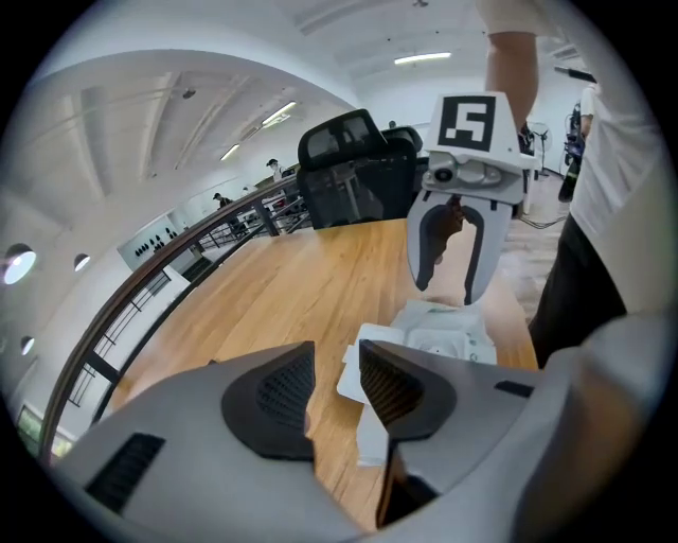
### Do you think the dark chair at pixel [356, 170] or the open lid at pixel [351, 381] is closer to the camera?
I'd say the open lid.

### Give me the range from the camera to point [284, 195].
Estimated at 287.2 centimetres.

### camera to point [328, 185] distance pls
Estimated at 63.4 centimetres.

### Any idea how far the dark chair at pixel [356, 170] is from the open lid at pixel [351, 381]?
Estimated: 63.9 centimetres.

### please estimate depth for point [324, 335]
24.8 centimetres or so.

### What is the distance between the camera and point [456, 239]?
Estimated at 33.9 centimetres.

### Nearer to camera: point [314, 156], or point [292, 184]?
Point [314, 156] is the nearer one.

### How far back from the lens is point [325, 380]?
That's 19.0 centimetres.

